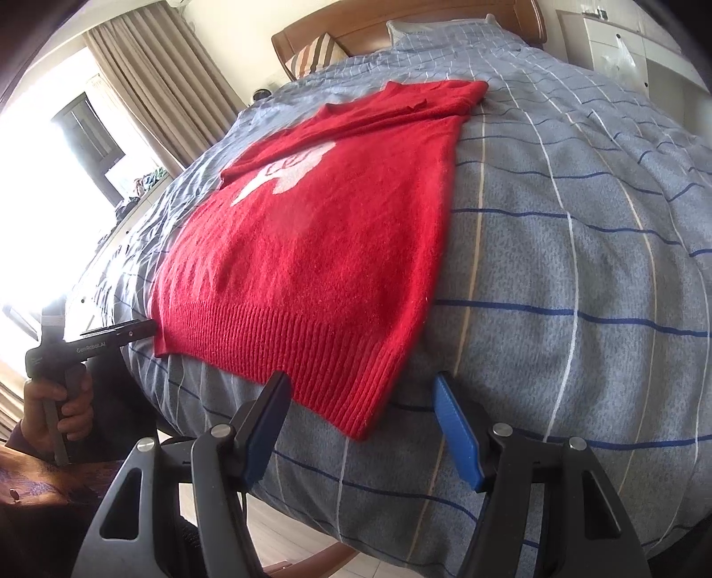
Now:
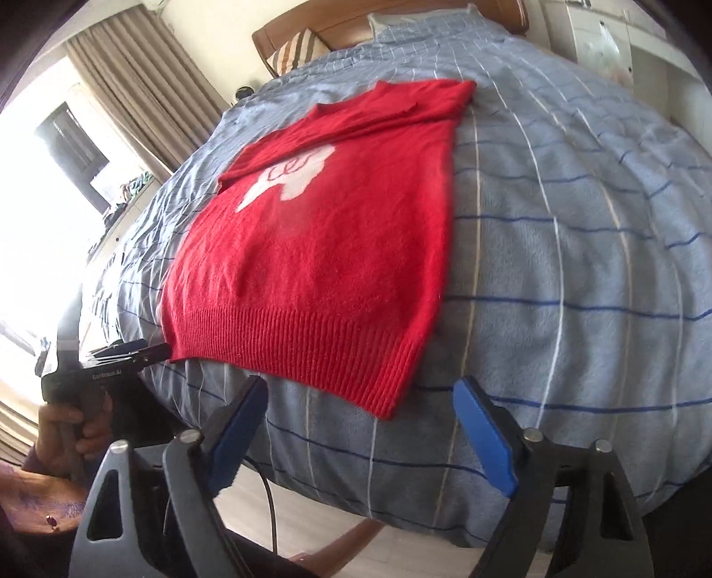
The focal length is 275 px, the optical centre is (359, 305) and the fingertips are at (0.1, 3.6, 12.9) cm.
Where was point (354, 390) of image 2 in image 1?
[325, 403]
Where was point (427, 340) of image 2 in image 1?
[411, 351]
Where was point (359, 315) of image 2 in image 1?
[334, 316]
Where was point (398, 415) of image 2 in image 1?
[372, 435]
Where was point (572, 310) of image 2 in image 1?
[588, 322]
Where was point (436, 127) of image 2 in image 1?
[441, 122]
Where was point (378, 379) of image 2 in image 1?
[352, 392]
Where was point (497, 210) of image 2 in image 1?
[502, 203]
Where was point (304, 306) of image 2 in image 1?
[278, 304]
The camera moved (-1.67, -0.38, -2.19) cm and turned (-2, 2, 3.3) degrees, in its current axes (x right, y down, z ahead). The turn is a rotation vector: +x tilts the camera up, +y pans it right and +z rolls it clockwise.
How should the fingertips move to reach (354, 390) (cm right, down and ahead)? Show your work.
Match in image 1: (325, 403)
Lens distortion: small
Corrected for the turn = (325, 403) rotated by (2, -2, -3.3) degrees = (321, 395)
Shift in x = 321 - 354 = -33 px
Pixels from centre = 321 - 359 = -38 px
Depth = (focal length * move right - pixels from centre * move ahead) / shift = (275 * (-1.67) - (-38) * (-2.19)) / (-33) = (-459.25 - 83.22) / (-33) = -542.47 / (-33) = 16.4 cm
Right of the camera ≈ -0.3 cm
Down from the camera ≈ 5.3 cm
From the fingertips = (right, down, depth) - fingertips = (-0.3, 5.3, 16.4) - (0.1, 3.6, 12.9) = (-0.4, 1.7, 3.5) cm
Is that point where the fingertips would close? no
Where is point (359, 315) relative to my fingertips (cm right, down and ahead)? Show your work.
Match in image 1: (334, 316)
Lens distortion: small
Corrected for the turn = (334, 316) rotated by (2, -2, -3.3) degrees = (325, 308)
Shift in x = 325 - 359 = -34 px
Pixels from centre = 325 - 359 = -34 px
Depth = (focal length * move right - pixels from centre * move ahead) / shift = (275 * (-1.67) - (-34) * (-2.19)) / (-34) = (-459.25 - 74.46) / (-34) = -533.71 / (-34) = 15.7 cm
Right of the camera = (x - centre x) * depth / focal length = (359 - 359) * 15.7 / 275 = 0.0 cm
Down from the camera = (y - centre y) * depth / focal length = (315 - 305) * 15.7 / 275 = 0.6 cm
From the fingertips = (right, down, depth) - fingertips = (0.0, 0.6, 15.7) - (0.1, 3.6, 12.9) = (-0.1, -3.0, 2.8) cm
Is that point where the fingertips would close? no
